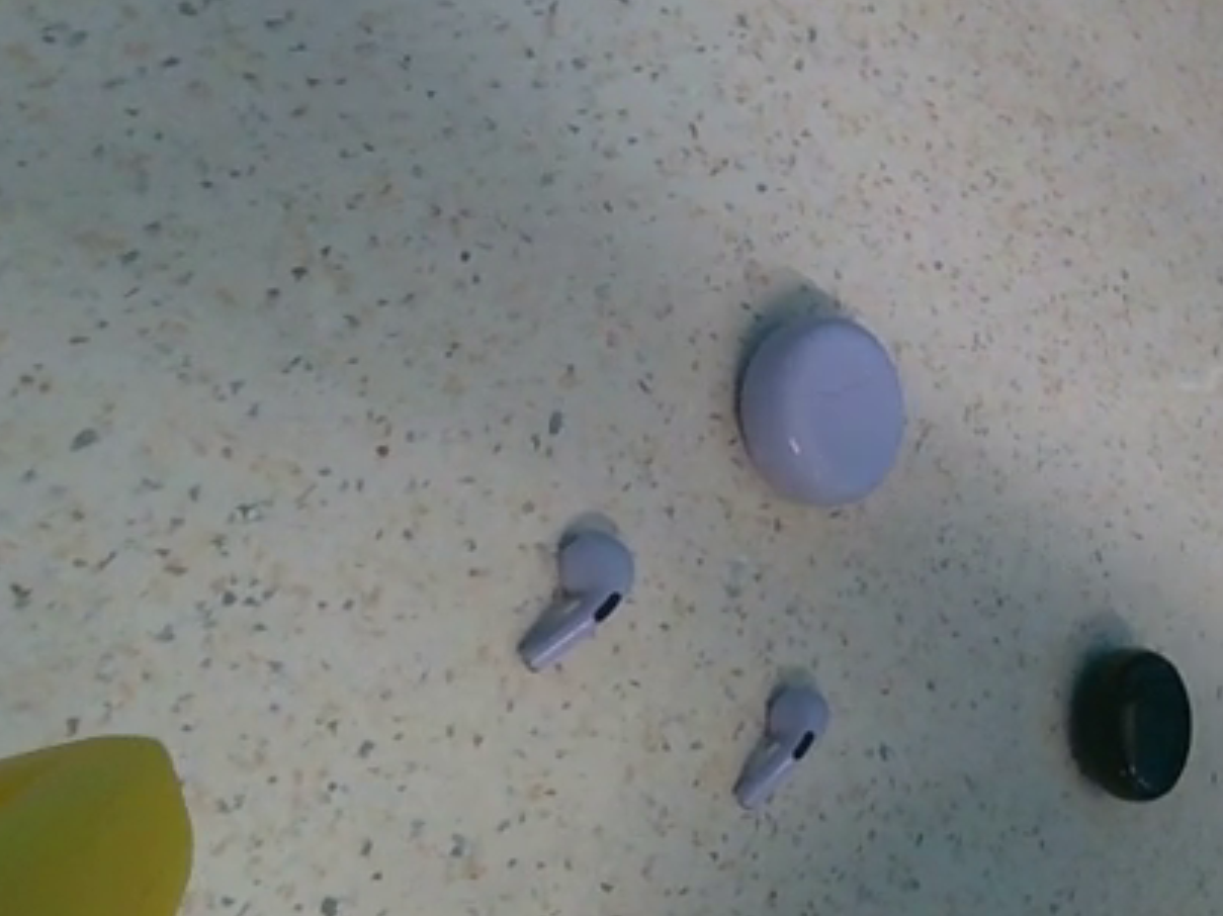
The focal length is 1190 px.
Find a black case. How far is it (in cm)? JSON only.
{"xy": [1130, 723], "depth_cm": 37.4}
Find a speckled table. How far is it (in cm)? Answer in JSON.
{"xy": [229, 7], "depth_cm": 22.4}
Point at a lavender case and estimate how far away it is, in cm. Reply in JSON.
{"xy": [823, 404], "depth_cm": 29.4}
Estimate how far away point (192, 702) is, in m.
0.206
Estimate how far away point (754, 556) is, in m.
0.299
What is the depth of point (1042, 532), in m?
0.385
